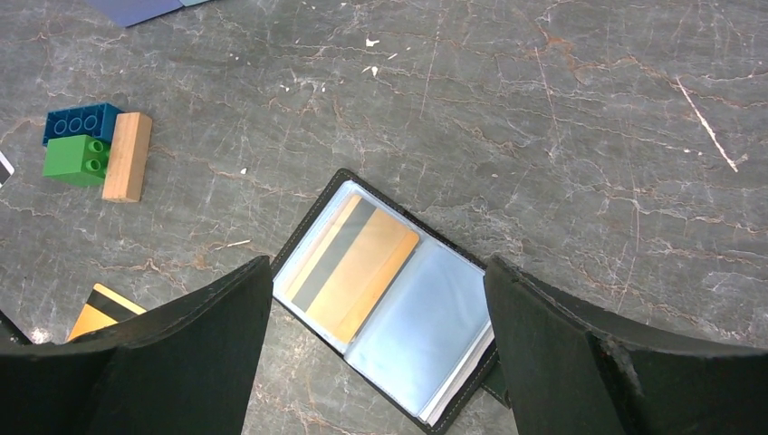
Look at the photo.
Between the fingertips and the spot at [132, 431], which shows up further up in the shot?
the fingertips
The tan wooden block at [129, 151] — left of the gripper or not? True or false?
true
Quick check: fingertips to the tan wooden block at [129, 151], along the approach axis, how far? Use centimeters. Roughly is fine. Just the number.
16
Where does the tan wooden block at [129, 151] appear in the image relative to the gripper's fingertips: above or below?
above
